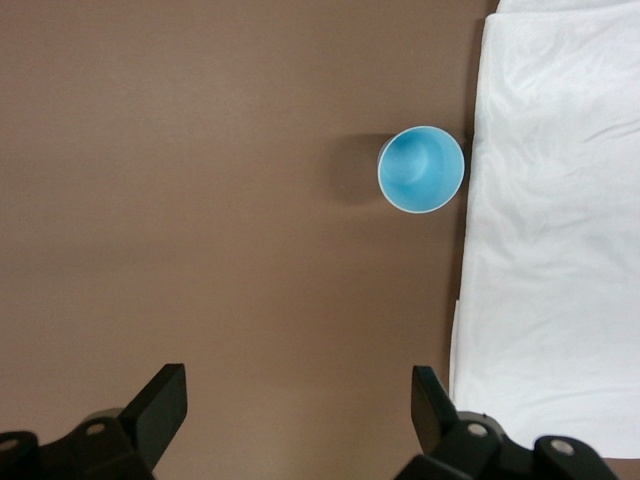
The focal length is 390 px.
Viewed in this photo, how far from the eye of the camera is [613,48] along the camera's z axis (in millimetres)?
378

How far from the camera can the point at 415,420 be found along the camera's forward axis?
145mm

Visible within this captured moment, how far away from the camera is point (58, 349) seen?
50.0cm

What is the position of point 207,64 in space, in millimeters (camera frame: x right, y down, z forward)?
(-118, -184, 393)

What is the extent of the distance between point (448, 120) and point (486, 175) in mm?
72

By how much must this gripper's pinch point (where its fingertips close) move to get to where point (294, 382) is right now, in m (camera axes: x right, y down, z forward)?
(-0.028, 0.121, 0.348)

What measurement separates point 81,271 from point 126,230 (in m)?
0.082

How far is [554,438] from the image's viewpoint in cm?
10.0

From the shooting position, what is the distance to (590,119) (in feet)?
1.309

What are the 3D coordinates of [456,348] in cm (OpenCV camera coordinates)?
(16.6, 13.0, 48.2)

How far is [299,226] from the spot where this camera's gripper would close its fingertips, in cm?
29.3

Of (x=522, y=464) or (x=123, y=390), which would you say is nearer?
(x=522, y=464)

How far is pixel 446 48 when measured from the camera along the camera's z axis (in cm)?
38.6

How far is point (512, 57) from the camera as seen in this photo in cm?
38.0

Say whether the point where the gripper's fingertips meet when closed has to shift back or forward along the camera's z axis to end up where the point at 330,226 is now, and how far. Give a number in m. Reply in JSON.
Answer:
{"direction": "forward", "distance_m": 0.281}

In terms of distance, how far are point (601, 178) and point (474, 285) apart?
17.7 centimetres

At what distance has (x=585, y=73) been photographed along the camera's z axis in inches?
15.16

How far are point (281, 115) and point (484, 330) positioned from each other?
13.63 inches

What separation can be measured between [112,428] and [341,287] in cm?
37.2

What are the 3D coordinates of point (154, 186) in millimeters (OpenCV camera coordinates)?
(-189, -65, 433)

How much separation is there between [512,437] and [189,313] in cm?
45.7

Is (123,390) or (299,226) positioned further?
(123,390)

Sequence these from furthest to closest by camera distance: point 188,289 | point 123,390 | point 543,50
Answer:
1. point 123,390
2. point 188,289
3. point 543,50

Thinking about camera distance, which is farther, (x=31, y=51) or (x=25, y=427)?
(x=25, y=427)

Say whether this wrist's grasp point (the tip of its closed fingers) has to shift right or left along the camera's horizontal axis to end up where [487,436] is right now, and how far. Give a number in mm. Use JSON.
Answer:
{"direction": "right", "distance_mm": 54}

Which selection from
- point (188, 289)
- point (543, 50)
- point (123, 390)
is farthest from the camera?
point (123, 390)

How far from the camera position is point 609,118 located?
0.398 metres
